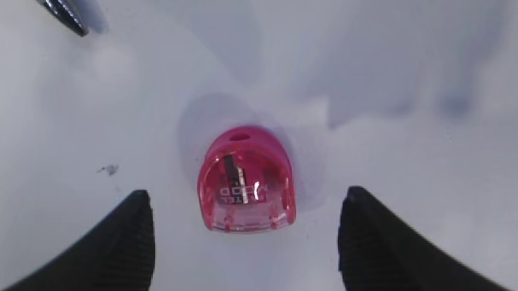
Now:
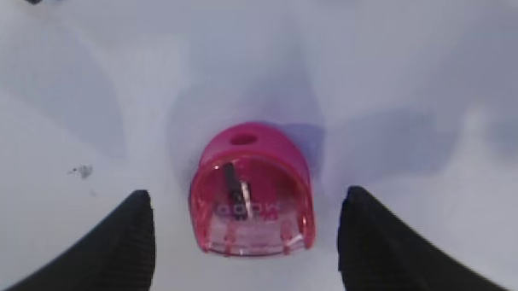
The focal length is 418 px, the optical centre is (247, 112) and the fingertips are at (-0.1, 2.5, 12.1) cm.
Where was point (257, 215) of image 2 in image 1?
[250, 196]
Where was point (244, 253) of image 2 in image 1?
[240, 229]
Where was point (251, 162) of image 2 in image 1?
[245, 155]
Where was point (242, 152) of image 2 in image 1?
[239, 146]
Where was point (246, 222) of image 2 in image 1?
[241, 204]
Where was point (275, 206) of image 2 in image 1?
[264, 188]
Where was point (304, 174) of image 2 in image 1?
[286, 164]
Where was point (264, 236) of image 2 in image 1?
[255, 216]
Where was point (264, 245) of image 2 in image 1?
[255, 223]
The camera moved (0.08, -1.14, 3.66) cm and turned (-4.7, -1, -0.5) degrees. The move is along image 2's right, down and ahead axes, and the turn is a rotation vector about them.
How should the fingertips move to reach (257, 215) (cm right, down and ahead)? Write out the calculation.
In image 1: (250, 196)
Lens distortion: small
Without the rotation = (250, 196) rotated by (4.7, 1, 0.5) degrees = (257, 161)
Parallax in y = 161 - 215 = -54 px
Pixels from centre = 161 - 112 = 49 px
Depth = (focal length * move down - pixels from centre * move ahead) / parallax = (418 * (-1.14) - 49 * 3.66) / (-54) = (-476.52 - 179.34) / (-54) = -655.86 / (-54) = 12.1 cm
Right of the camera = (x - centre x) * depth / focal length = (257 - 247) * 12.1 / 418 = 0.3 cm
Down from the camera = (y - centre y) * depth / focal length = (215 - 112) * 12.1 / 418 = 3.0 cm
From the fingertips = (right, down, depth) - fingertips = (0.3, 3.0, 12.1) - (-0.1, 2.5, 12.1) = (0.4, 0.5, 0.0) cm
Would the fingertips close on that exact spot? yes
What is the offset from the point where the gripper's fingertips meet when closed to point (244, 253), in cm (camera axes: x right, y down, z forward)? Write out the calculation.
In image 1: (240, 229)
Lens distortion: small
Without the rotation = (240, 229) rotated by (4.7, 1, 0.5) degrees = (247, 193)
Parallax in y = 193 - 253 = -60 px
Pixels from centre = 193 - 112 = 81 px
Depth = (focal length * move down - pixels from centre * move ahead) / parallax = (418 * (-1.14) - 81 * 3.66) / (-60) = (-476.52 - 296.46) / (-60) = -772.98 / (-60) = 12.9 cm
Right of the camera = (x - centre x) * depth / focal length = (244 - 247) * 12.9 / 418 = -0.1 cm
Down from the camera = (y - centre y) * depth / focal length = (253 - 112) * 12.9 / 418 = 4.4 cm
From the fingertips = (right, down, depth) - fingertips = (-0.1, 4.4, 12.9) - (-0.1, 2.5, 12.1) = (0.0, 1.9, 0.8) cm
Would the fingertips close on that exact spot? no
